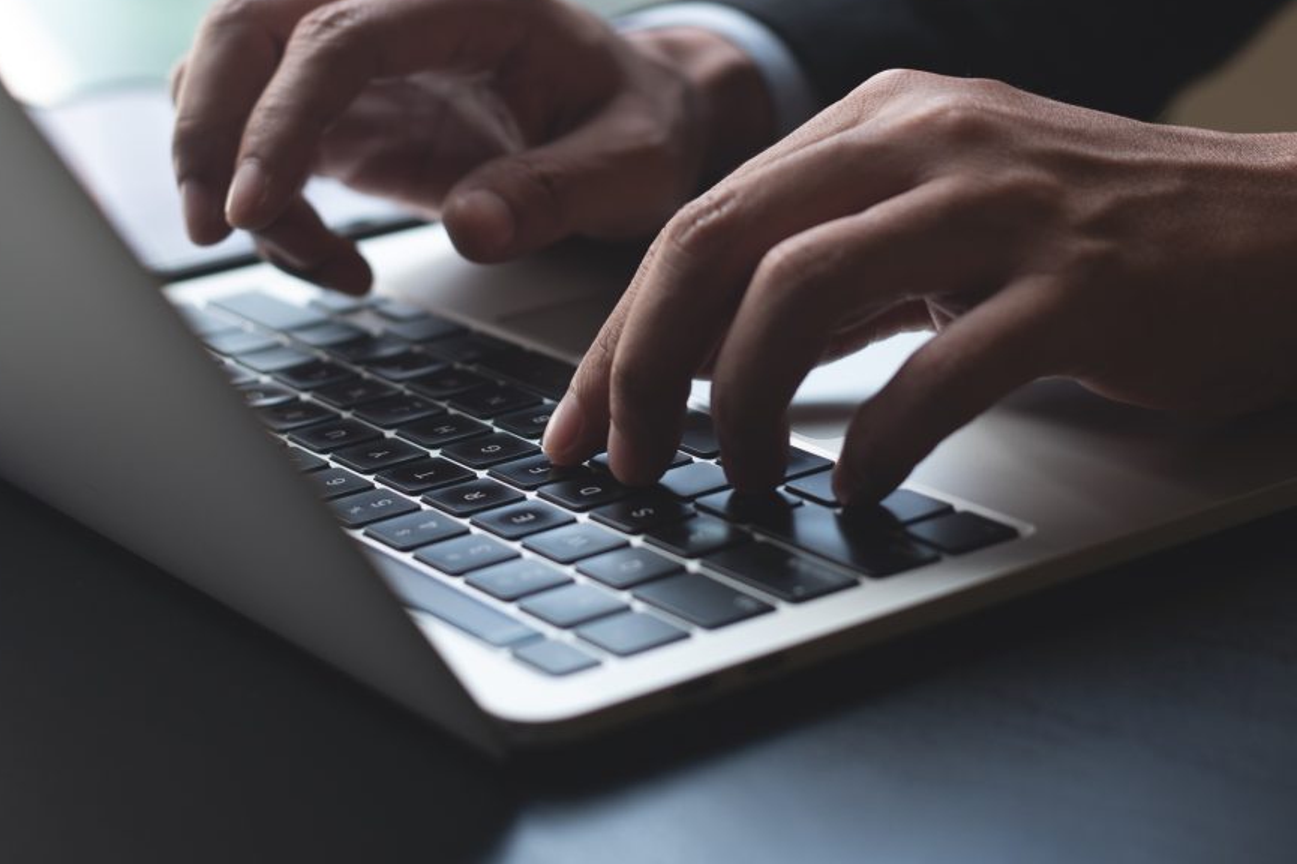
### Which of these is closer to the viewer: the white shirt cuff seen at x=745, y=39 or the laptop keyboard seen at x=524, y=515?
The laptop keyboard

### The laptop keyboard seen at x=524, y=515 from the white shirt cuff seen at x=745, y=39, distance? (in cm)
36.5 cm

